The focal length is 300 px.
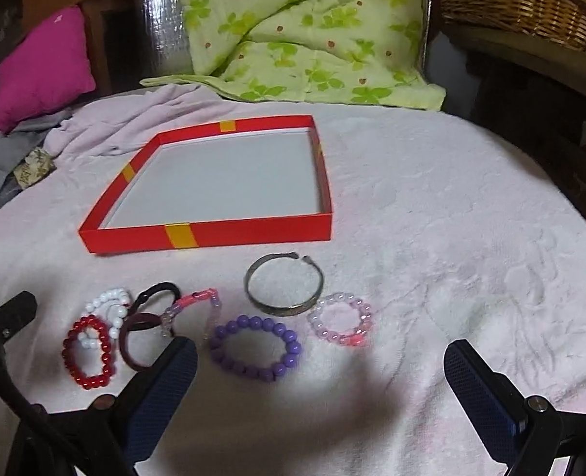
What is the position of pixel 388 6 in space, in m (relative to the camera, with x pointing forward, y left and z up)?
(0.669, -0.266, 0.712)

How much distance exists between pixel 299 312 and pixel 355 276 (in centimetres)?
5.7

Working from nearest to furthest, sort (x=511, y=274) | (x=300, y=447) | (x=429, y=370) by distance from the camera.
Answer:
(x=300, y=447)
(x=429, y=370)
(x=511, y=274)

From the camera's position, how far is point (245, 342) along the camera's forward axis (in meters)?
0.199

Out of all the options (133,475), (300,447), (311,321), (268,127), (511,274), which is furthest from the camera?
(268,127)

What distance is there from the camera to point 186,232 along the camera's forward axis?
25.7 cm

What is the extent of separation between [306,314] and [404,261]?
10.3 cm

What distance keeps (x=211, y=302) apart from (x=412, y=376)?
158mm

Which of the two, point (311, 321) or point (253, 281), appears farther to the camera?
point (253, 281)

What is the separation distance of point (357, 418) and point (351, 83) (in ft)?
2.471

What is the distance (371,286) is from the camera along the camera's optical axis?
23.0 centimetres

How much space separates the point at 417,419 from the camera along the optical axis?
0.484ft

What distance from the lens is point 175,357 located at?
92 millimetres

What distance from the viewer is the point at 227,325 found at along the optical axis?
8.08 inches

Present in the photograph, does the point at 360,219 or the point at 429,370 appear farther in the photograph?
the point at 360,219

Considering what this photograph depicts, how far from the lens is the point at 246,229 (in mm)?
258

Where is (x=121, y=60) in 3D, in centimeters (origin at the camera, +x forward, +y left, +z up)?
(80.6, 63.3, 64.5)

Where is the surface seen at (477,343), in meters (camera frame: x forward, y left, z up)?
(0.180, -0.136, -0.078)

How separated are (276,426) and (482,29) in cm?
85.9

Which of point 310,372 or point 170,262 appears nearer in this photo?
point 310,372

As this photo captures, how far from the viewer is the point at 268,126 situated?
45.7 centimetres

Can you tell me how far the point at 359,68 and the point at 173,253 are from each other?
707mm

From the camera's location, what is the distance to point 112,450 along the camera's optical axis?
4.5cm
